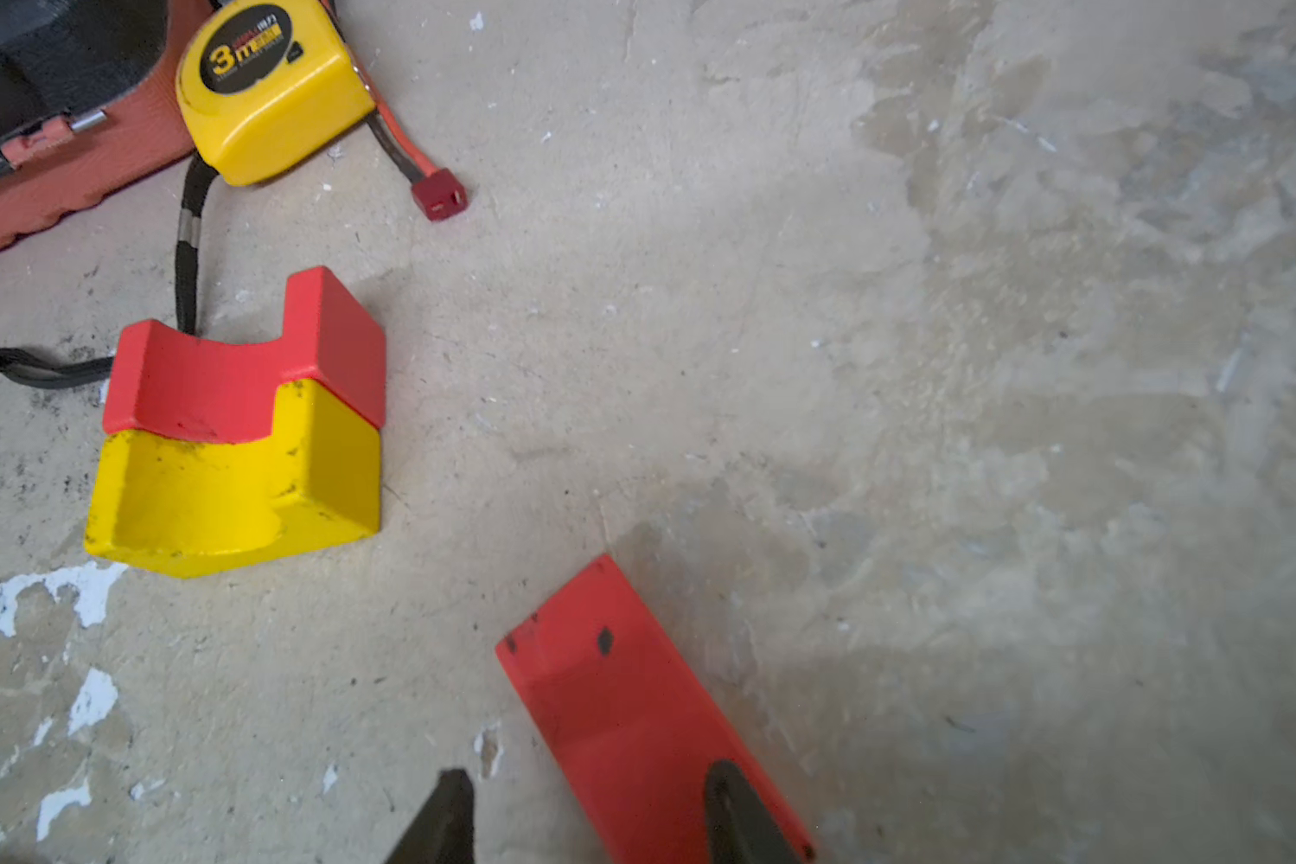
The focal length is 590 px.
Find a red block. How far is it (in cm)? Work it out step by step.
Location: (632, 726)
Edges: (583, 807), (719, 710)
Size in pixels = √((719 - 583)² + (807 - 710)²) = 167 px
True size ≈ 2.9 cm
Distance from the camera = focal length × true size / size in pixels = 590 × 2.9 / 167 = 10.2 cm
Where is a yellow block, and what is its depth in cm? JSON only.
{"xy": [194, 509], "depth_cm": 14.4}
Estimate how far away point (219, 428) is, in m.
0.153
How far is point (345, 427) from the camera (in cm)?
14.1
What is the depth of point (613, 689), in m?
0.109
